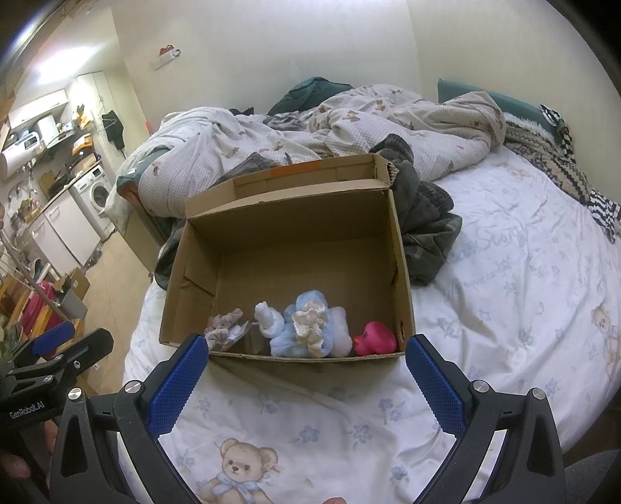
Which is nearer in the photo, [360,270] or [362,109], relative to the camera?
[360,270]

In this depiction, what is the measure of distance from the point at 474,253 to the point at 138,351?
24.07 inches

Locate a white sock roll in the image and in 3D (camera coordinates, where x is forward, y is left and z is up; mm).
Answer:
[268,318], at (268, 46, -57)

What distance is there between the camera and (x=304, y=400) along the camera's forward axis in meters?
0.249

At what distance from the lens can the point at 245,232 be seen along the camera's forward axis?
13.55 inches

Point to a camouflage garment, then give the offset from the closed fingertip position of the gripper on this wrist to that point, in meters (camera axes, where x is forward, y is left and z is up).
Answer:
(431, 229), offset (0.188, -0.180, 0.095)

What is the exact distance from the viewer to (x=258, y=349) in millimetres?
303

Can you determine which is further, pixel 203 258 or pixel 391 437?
pixel 203 258

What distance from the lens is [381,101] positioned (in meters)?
0.790

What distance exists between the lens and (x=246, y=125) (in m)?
0.834

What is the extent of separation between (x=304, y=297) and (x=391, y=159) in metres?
0.242

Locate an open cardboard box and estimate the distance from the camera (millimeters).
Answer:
[402, 271], 218 millimeters

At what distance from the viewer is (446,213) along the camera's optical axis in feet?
1.103

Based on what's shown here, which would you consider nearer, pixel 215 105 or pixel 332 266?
pixel 332 266

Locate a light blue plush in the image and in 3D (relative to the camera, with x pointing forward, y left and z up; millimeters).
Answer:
(327, 337), at (256, -21, -76)

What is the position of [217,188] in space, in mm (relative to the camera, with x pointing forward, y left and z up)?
(403, 168, 148)

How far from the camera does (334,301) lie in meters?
0.317

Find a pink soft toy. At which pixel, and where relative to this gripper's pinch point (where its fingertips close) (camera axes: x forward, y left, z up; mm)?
[375,337], offset (120, -72, -40)

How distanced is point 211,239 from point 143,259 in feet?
2.931

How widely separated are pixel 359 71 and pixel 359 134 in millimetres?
1323

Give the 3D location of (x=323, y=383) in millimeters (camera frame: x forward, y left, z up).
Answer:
(260, -18, -136)

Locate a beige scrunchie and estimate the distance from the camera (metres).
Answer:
[225, 324], 0.305 metres

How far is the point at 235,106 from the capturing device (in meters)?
1.322
